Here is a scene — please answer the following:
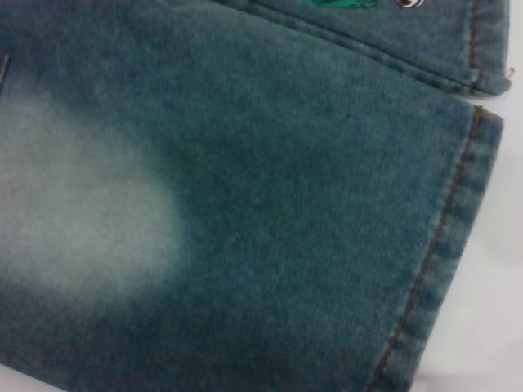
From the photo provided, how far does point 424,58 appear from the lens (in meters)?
0.244

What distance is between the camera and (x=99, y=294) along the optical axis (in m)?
0.234

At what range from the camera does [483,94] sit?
24.3cm

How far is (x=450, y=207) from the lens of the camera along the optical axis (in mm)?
231

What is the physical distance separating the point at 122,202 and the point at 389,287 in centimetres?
13.4

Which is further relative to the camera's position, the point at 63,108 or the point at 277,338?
the point at 63,108

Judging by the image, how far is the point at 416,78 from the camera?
0.814 feet

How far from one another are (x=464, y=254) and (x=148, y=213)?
15.0 cm

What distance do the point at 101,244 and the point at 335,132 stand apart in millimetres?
127

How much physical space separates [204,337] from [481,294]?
0.125m

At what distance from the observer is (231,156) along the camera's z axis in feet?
0.809

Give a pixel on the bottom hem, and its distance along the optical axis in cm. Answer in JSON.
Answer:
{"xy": [458, 228], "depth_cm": 22.9}

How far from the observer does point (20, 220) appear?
0.249m

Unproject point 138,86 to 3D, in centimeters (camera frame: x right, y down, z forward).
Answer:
(-6.7, -5.7, 25.8)

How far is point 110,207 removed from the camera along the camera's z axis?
24.6cm

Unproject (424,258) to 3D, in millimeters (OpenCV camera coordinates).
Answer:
(72, 28, 226)
